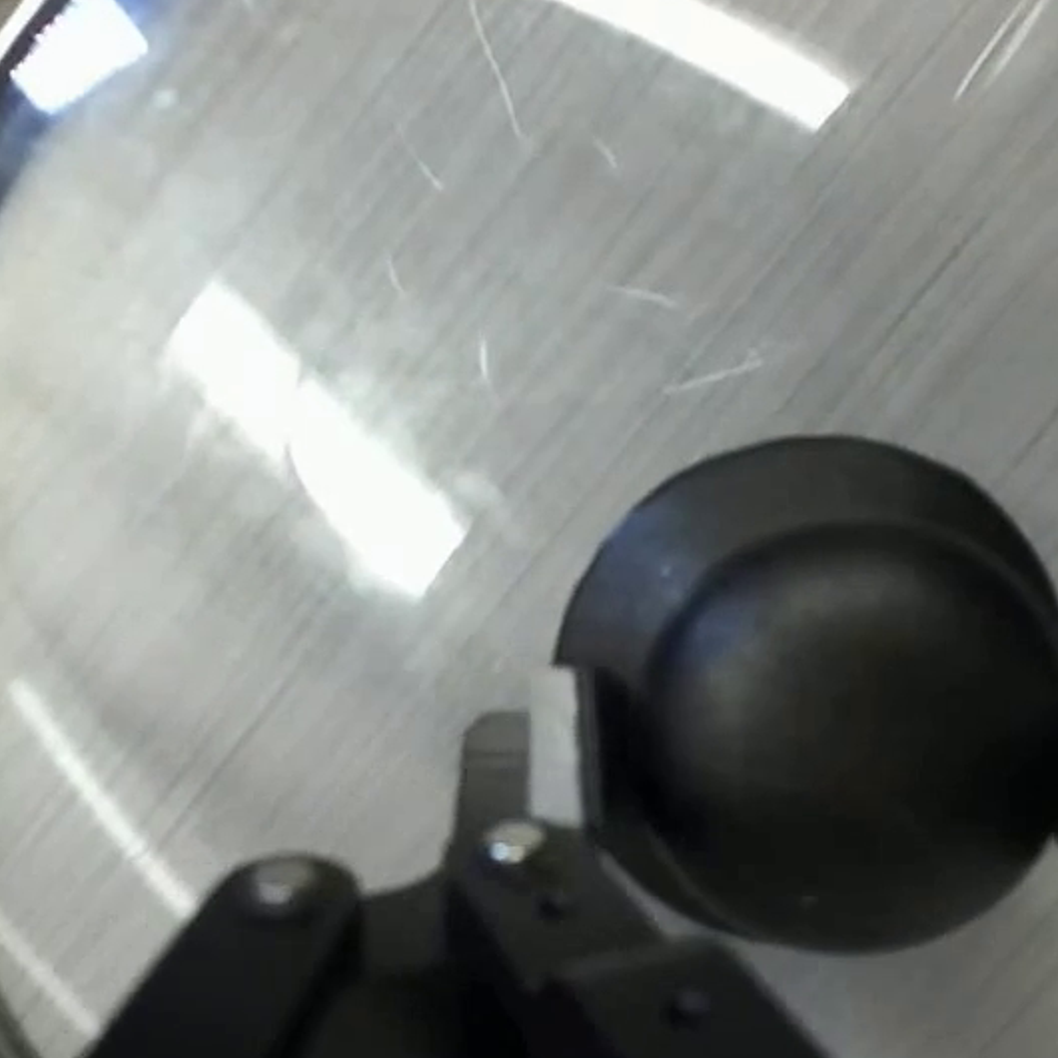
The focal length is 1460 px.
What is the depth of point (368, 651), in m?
0.21
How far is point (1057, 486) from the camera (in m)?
0.20
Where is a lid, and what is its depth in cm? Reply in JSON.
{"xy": [496, 190], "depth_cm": 19.6}
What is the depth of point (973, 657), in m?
0.16
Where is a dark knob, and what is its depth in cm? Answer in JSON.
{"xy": [815, 629], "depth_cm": 15.6}
